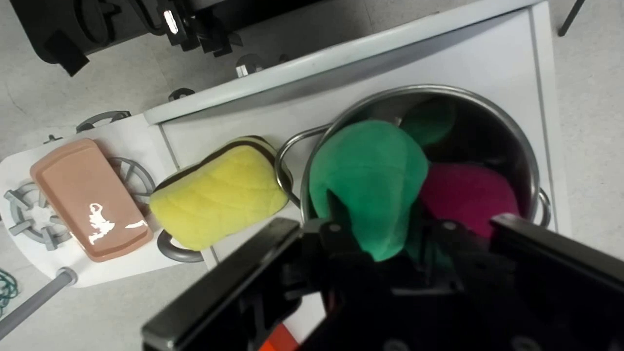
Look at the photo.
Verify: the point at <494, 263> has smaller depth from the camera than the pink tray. Yes
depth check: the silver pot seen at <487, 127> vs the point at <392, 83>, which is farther The point at <392, 83>
